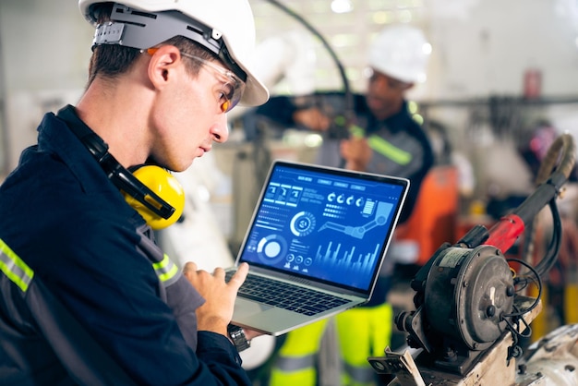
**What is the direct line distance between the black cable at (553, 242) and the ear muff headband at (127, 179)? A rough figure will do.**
around 84 cm

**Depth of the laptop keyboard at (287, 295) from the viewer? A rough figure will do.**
around 178 cm

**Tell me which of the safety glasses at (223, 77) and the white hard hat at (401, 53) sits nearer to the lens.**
the safety glasses

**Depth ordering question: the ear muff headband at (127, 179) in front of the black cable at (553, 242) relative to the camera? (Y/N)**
Y

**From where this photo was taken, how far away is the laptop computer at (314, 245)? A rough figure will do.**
around 186 cm

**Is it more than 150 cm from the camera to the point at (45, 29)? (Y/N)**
Y

